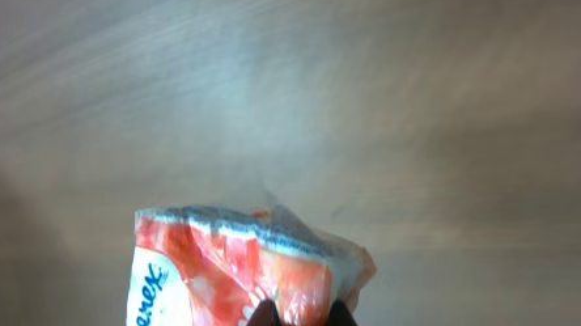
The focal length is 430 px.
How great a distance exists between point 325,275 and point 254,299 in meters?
0.02

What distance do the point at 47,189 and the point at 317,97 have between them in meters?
0.24

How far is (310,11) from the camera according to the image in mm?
204

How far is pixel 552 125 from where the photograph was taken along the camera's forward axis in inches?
6.62

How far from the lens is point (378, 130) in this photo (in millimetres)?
202

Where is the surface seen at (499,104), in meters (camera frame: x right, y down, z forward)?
(0.088, -0.025, 0.176)

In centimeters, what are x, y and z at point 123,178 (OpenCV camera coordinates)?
(-11.3, 1.1, 29.2)

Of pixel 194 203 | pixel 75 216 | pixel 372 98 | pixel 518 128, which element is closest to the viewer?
pixel 518 128

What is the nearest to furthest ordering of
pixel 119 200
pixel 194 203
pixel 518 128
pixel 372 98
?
pixel 518 128 → pixel 372 98 → pixel 194 203 → pixel 119 200

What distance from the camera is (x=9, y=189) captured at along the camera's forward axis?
1.179ft

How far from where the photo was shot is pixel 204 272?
4.28 inches

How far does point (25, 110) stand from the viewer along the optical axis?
324 millimetres

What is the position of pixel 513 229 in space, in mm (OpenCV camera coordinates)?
(99, 30, 184)

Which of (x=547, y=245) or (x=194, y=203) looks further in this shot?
(x=194, y=203)

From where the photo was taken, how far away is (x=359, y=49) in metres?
0.20

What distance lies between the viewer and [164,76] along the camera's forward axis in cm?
25.4

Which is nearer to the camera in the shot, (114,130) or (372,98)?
(372,98)

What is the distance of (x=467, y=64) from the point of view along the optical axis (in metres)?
0.18

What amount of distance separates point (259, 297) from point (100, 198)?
0.24 metres

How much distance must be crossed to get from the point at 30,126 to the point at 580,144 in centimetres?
35.2

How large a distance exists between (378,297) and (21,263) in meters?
0.32

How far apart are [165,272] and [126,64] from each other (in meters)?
0.19

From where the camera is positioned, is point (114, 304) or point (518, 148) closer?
point (518, 148)
